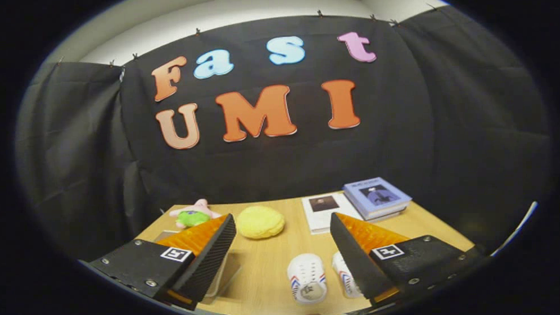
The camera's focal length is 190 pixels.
1. Checking: how far is the white booklet @ (325, 211) from my camera right now?
673 mm
2. distance the wooden table @ (267, 263) and the white booklet @ (325, 211)
328 mm
3. Give the 3D distance separating point (313, 174) and the yellow round plush @ (260, 222).
460 mm
4. the wooden table @ (267, 263) or the yellow round plush @ (260, 222) nearer to camera
the wooden table
5. Between point (432, 136) and point (355, 31), what's the distance?
821 mm
6. What's the depth of point (359, 32) in this frame?
709 mm
